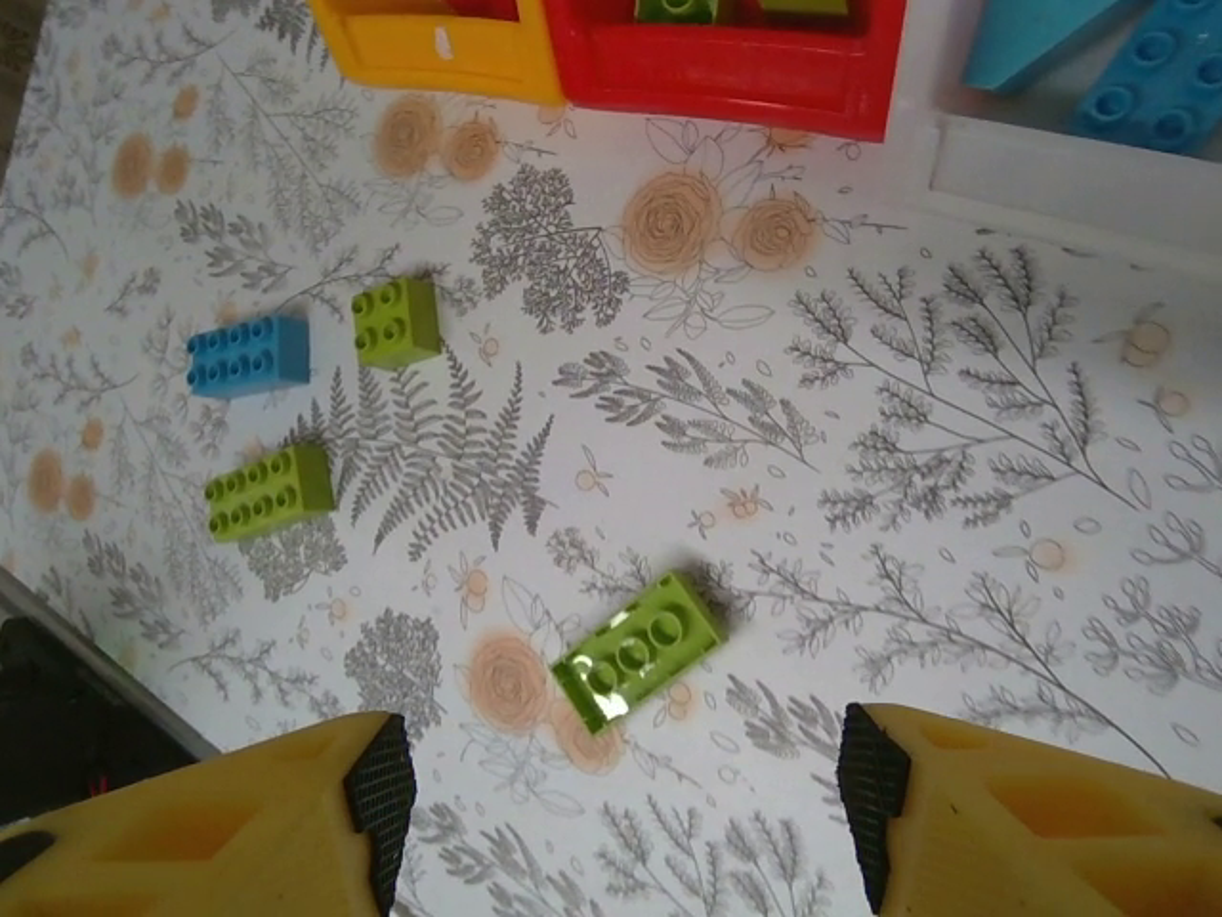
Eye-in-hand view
**A hand reaching in from which edge of the photo is more likely to knock the light blue lego at (260, 354), right or left?
1) left
2) right**
1)

**If the camera photo were rotated 360 degrees, which side of the light-blue plastic brick at (1024, 37) would the light blue lego at (260, 354) appear on: left or right?
1) left
2) right**
1)

**If someone looks at a mirrored copy of this photo, which side, left or right, should they search for the white container at (982, 157)?
1) right
2) left**
2)

**If fog creeps into the image from the bottom edge, which of the light-blue plastic brick at (1024, 37) or the light blue lego at (260, 354) is swallowed first?
1) the light blue lego
2) the light-blue plastic brick**
1)

**If the camera had to dodge the white container at (982, 157), which way should it dodge, right or left?
1) left
2) right**
1)

